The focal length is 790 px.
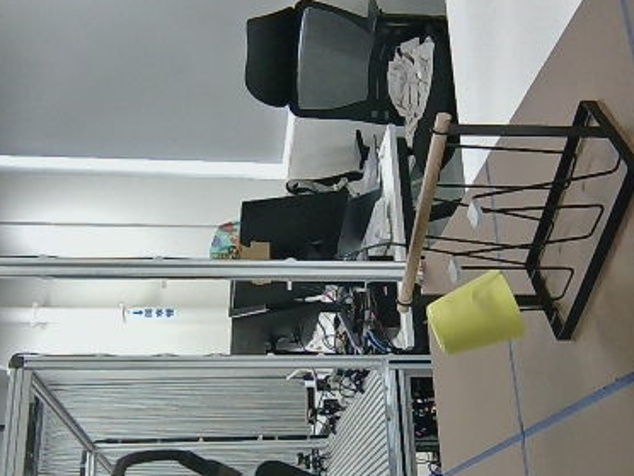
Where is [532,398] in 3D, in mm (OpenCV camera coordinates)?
(267, 198, 958)

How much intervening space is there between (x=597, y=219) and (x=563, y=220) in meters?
0.091

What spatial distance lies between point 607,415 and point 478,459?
0.434 metres

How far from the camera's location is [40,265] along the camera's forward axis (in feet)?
4.727

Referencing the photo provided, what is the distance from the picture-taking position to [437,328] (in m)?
0.810

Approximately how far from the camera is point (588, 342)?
2.672 ft

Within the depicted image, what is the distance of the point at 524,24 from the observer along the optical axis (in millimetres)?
1312

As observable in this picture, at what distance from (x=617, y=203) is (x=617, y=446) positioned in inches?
9.20

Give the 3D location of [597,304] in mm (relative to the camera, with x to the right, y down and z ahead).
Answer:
(286, 68, 795)

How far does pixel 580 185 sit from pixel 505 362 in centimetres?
31.4

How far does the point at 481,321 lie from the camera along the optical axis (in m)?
0.795

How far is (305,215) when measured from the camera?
7.743ft

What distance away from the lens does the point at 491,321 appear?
0.794m

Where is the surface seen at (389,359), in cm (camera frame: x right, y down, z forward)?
(19.1, 31.9, 205.3)

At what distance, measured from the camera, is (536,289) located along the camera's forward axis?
3.064 feet

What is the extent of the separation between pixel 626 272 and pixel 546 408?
9.57 inches

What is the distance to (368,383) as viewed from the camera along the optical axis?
87.89 inches
